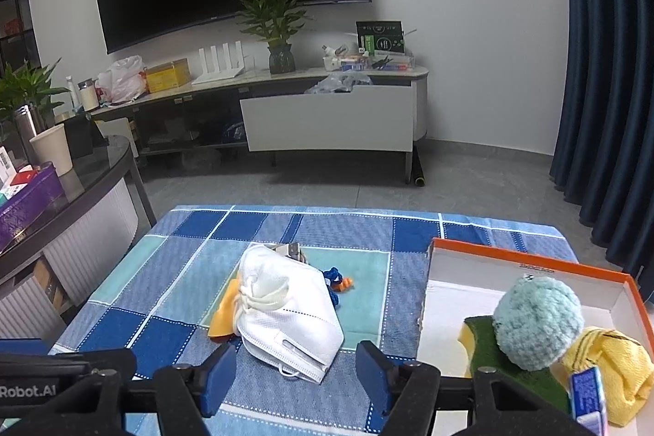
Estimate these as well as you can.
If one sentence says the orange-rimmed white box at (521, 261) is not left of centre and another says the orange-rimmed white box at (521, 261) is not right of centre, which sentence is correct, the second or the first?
The first.
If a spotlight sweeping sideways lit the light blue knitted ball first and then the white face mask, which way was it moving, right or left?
Left.
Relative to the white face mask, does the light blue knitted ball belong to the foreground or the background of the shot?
The foreground.
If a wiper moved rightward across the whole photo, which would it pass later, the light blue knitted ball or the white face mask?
The light blue knitted ball.
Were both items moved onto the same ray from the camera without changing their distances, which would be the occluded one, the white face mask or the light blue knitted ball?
The white face mask.
